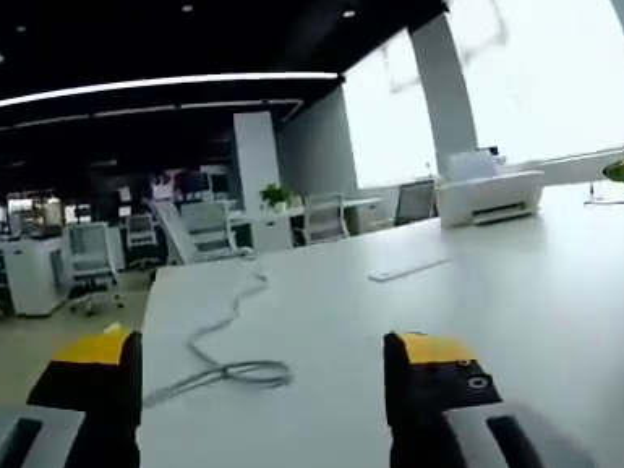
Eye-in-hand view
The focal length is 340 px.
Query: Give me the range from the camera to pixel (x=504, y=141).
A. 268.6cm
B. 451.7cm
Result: A
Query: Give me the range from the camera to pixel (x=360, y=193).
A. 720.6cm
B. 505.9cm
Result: B
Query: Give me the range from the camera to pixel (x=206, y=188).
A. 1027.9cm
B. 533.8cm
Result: B
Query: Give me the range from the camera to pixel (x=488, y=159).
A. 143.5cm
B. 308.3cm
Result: A
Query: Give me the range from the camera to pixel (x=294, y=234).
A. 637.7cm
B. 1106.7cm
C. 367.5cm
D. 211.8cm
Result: C
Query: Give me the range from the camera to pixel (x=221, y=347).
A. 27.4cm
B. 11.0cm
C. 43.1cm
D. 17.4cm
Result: C
